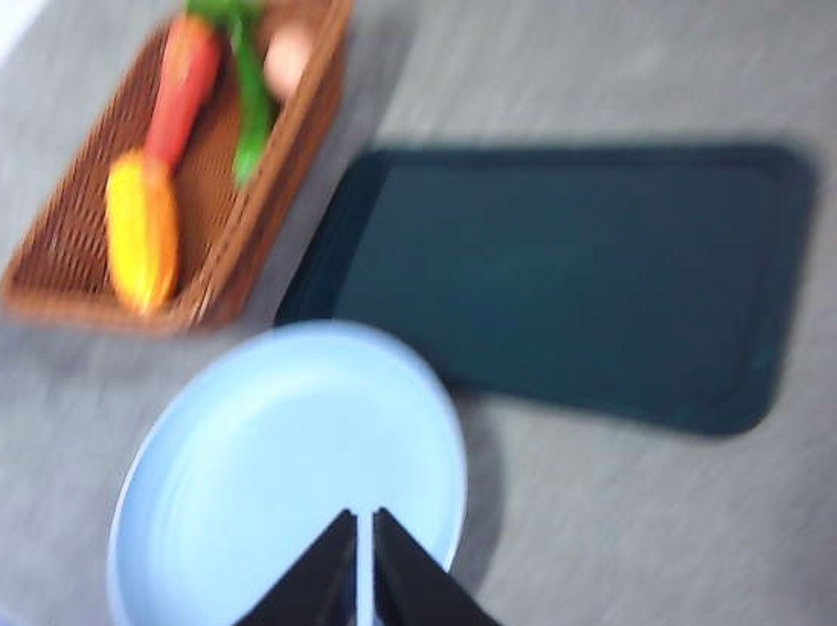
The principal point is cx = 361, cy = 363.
**Question:** With x right, y down, z forward as the camera axes, give the position of the green pepper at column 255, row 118 relative to the gripper's fingertips in cm.
**Answer:** (-7.5, -20.1, 35.7)

